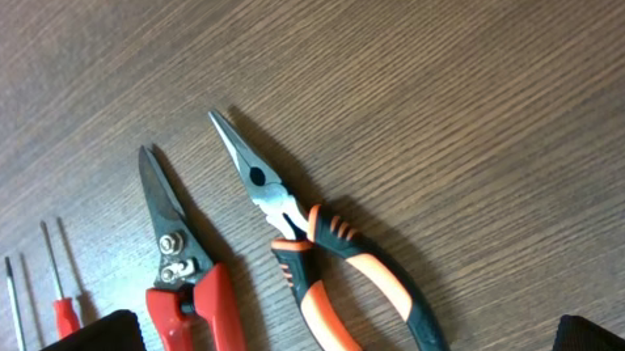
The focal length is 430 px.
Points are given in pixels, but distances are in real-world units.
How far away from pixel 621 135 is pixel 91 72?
11.26 inches

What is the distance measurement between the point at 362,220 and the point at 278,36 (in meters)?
0.105

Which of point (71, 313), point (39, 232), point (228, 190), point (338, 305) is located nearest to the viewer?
point (338, 305)

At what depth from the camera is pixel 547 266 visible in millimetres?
174

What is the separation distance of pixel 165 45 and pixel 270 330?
16.9 cm

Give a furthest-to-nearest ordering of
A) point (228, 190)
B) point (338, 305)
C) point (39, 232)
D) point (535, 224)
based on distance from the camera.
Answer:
point (39, 232) > point (228, 190) > point (338, 305) > point (535, 224)

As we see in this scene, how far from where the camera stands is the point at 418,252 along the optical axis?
19.4cm

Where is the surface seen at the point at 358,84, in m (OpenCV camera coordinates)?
(0.023, -0.044, 0.207)

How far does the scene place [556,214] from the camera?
0.173 metres

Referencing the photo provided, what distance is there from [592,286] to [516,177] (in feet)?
0.179

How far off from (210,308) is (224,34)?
144 mm

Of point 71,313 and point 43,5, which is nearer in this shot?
point 71,313

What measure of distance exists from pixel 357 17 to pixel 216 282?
14.9 cm

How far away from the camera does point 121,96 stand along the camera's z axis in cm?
26.1

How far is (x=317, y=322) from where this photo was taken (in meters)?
0.195

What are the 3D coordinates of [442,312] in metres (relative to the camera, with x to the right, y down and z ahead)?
(0.060, 0.063, 0.190)

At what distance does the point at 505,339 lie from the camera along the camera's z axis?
18.0 cm

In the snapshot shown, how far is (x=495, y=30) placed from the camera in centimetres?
18.4

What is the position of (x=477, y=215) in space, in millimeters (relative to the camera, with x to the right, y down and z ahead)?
(74, 18, 185)

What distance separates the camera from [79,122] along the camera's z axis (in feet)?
0.895

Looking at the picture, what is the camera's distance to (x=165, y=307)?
22.9 cm

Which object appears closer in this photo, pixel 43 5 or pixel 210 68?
pixel 210 68
